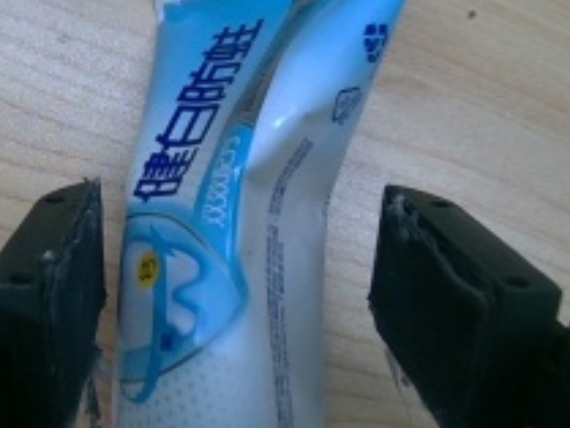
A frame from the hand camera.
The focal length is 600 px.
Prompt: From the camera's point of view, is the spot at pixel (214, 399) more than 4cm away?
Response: yes

